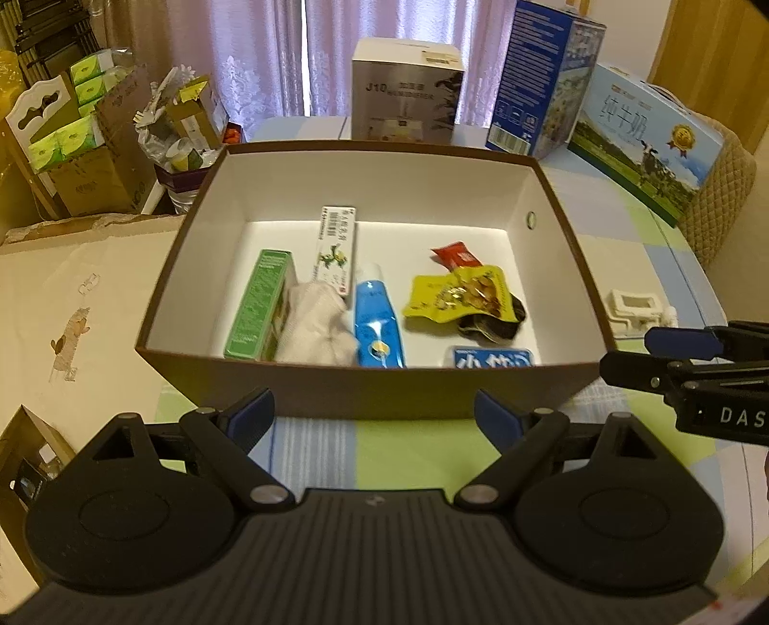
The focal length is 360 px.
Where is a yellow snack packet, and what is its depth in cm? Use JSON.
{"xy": [460, 293], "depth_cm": 34.4}
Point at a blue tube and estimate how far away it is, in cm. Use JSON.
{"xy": [378, 335], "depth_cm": 33.6}
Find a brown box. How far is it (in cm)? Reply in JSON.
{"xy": [265, 193], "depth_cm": 39.4}
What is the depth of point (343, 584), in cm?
4.0
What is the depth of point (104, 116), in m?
0.652
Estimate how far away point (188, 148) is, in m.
0.842
